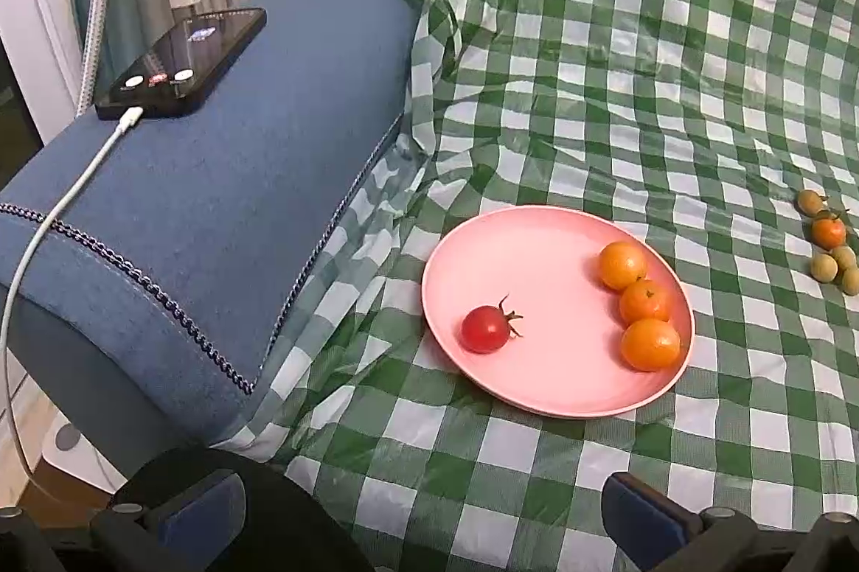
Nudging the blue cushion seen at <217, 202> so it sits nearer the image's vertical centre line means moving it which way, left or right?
right
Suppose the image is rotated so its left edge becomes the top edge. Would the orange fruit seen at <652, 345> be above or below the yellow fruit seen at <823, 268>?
above
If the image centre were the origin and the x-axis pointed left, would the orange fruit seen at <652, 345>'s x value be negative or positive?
negative
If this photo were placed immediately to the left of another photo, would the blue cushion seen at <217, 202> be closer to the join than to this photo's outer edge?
no
